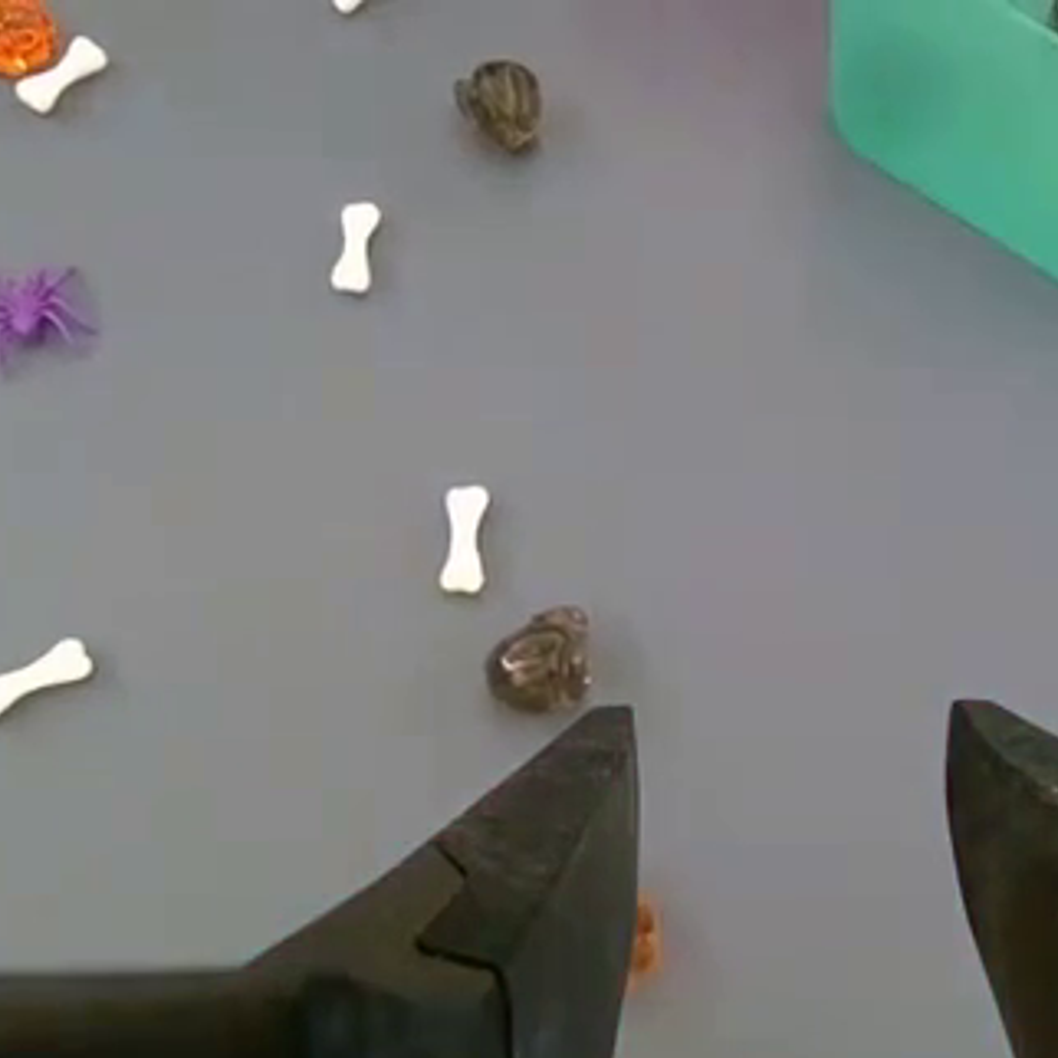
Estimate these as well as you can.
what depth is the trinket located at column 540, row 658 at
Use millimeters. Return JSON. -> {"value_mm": 218}
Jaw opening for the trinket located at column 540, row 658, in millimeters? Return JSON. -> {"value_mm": 20}
